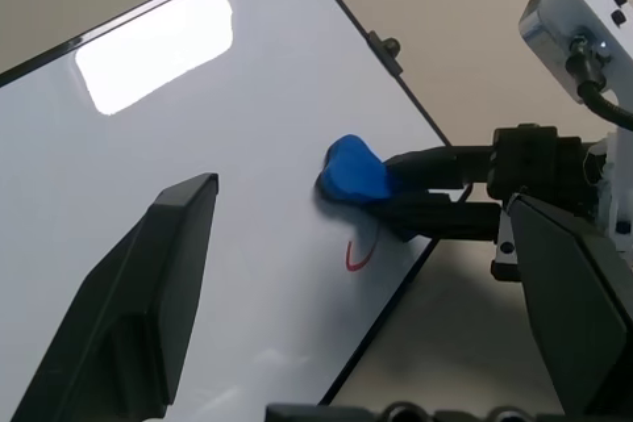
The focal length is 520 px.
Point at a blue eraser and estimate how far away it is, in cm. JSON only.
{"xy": [354, 178], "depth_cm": 30.9}
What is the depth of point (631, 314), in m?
0.080
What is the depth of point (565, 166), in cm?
25.1
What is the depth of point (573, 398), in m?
0.091
